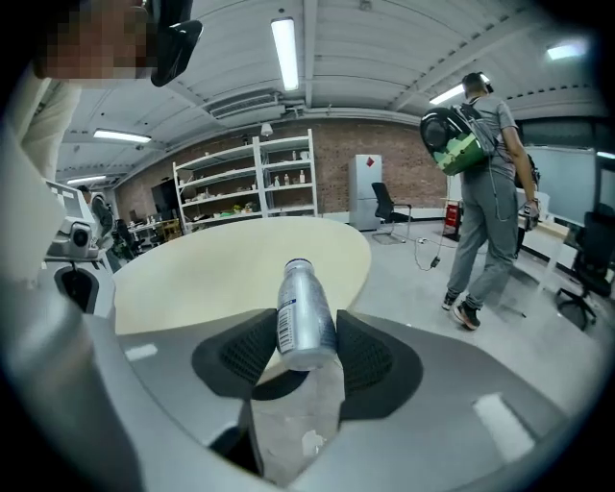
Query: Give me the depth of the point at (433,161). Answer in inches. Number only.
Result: 115.2
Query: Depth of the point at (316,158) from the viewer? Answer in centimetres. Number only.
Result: 298.6
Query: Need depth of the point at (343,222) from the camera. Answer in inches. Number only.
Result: 136.6
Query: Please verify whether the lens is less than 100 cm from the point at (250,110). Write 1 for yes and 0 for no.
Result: 0
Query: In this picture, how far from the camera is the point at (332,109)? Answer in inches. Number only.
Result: 89.3
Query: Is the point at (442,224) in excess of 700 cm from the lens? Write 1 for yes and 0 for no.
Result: 0
